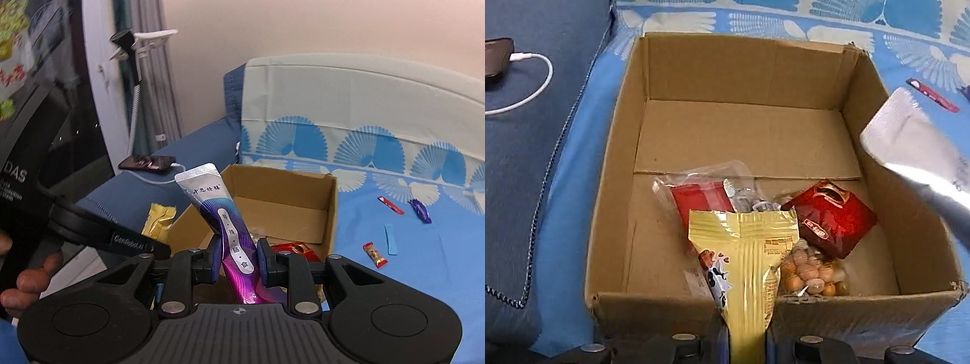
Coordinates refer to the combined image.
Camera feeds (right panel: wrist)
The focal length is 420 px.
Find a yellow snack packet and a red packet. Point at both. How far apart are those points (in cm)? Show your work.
Yellow snack packet: at (746, 258), depth ~ 13.8 cm
Red packet: at (831, 221), depth ~ 41.3 cm
Difference across the image ~ 8.3 cm
Depth difference = 41.3 - 13.8 = 27.5 cm
Total distance = sqrt(difference across the image**2 + depth difference**2) = sqrt(8.3**2 + 27.5**2) = 28.7 cm
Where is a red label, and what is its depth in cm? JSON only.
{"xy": [699, 193], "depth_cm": 40.6}
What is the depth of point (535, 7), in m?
0.45
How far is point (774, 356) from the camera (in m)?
0.10
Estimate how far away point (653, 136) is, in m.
0.49
